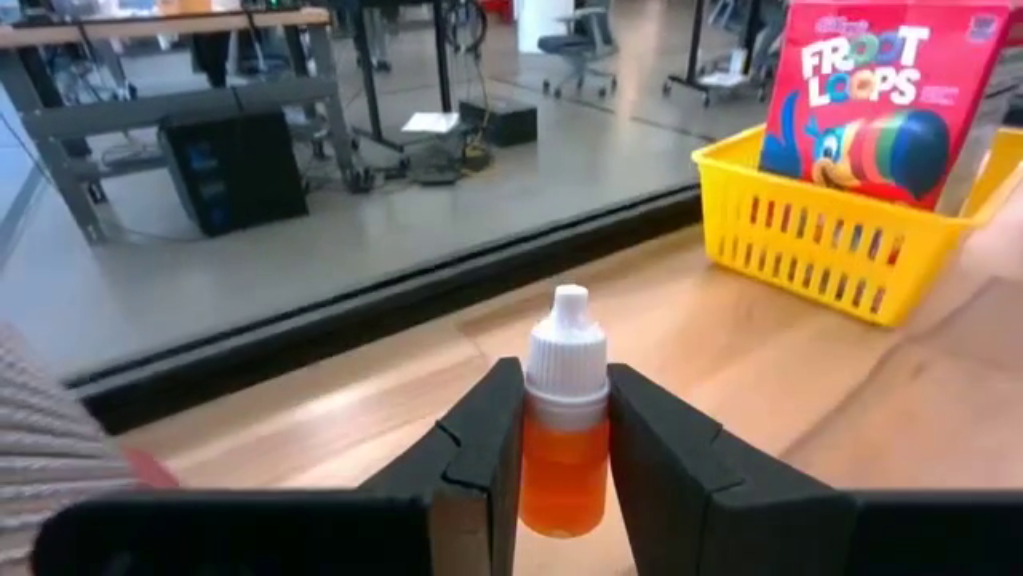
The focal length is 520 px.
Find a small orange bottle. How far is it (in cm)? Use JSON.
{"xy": [566, 362], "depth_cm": 9.0}
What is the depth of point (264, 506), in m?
0.04
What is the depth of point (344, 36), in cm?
314.7
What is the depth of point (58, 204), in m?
2.60
